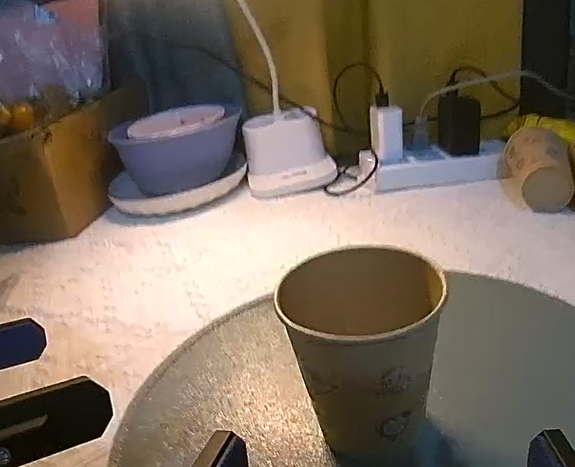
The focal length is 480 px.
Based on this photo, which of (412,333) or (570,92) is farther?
(570,92)

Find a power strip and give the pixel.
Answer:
[433,165]

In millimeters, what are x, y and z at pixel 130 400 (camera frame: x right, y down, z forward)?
(-105, 101, 285)

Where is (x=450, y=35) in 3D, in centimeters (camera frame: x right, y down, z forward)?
(18.0, -24.3, 51.9)

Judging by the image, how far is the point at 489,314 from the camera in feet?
0.977

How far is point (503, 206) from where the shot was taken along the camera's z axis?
454 mm

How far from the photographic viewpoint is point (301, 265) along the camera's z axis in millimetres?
220

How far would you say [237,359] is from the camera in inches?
11.67

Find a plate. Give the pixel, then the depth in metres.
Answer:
(178,202), 0.533 metres

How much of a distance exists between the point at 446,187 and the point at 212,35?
14.16 inches

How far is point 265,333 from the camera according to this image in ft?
1.042

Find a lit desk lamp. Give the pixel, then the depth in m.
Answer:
(281, 153), 0.568 m

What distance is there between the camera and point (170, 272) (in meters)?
0.424

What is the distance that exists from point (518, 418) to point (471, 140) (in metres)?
0.379

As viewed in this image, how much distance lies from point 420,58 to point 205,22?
27.9 centimetres

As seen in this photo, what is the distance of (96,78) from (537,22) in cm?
57.3

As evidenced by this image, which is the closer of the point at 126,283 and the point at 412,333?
the point at 412,333

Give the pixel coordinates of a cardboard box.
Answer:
[27, 180]

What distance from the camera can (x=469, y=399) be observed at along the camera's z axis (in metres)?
0.234

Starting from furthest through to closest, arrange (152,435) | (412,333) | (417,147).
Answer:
(417,147) > (152,435) > (412,333)

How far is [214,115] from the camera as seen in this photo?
0.592 metres
